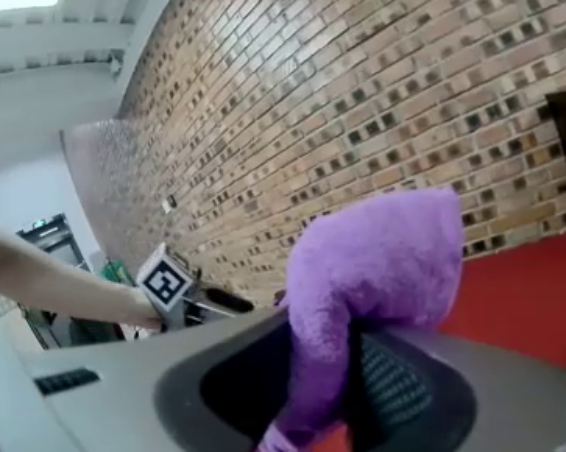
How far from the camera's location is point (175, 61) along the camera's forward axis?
1.151 metres

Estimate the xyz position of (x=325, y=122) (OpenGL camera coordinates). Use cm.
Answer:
(15.1, 38.4, -80.1)

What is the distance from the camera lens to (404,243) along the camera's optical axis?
0.094 metres

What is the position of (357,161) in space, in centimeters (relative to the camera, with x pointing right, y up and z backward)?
(27.0, 23.3, -79.5)

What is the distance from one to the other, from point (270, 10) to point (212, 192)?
1.018 meters

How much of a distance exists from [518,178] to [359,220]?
0.793 meters

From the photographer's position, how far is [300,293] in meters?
0.098

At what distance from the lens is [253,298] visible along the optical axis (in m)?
1.659

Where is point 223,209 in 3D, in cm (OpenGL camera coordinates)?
(-35.6, 9.4, -141.0)

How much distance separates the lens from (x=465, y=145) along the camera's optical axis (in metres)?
0.555

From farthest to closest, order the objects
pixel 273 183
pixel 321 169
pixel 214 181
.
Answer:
1. pixel 214 181
2. pixel 273 183
3. pixel 321 169

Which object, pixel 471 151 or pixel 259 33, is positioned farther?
pixel 259 33

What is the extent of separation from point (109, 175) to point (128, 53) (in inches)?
68.93

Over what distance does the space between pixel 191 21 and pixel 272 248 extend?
1.334 m

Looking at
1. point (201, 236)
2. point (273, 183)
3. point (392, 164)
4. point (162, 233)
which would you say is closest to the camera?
point (392, 164)

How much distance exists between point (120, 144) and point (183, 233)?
121.1 cm

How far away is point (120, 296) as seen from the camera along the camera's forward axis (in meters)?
0.350

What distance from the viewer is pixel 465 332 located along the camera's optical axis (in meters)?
0.340

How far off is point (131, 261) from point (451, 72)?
4435 mm

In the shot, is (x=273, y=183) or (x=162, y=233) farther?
(x=162, y=233)

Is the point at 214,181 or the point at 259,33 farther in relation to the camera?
the point at 214,181

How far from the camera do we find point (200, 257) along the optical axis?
188.4 cm

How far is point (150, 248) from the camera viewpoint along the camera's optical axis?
2640 millimetres
